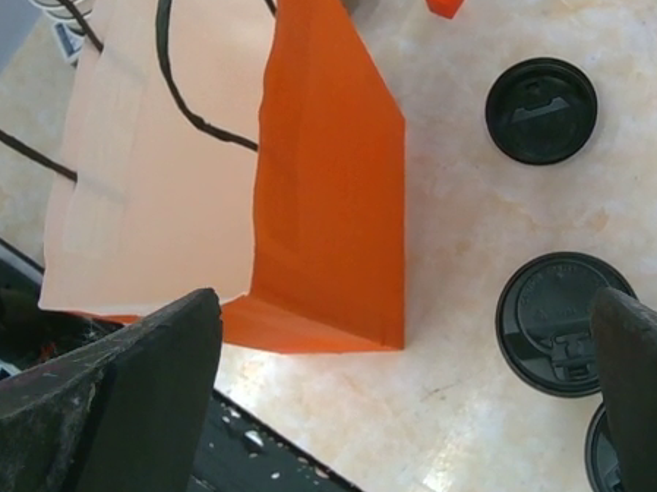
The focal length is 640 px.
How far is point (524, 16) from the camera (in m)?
0.59
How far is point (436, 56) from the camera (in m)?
0.60
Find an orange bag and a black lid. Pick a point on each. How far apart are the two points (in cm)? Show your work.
Orange bag: at (190, 213), depth ≈ 29.5 cm
Black lid: at (543, 100), depth ≈ 53.9 cm
Difference across the image ≈ 23.2 cm
Depth difference = 53.9 − 29.5 = 24.4 cm
Straight-line distance = √(difference across the image² + depth difference²) = √(23.2² + 24.4²) = 33.7 cm
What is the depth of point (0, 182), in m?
0.68
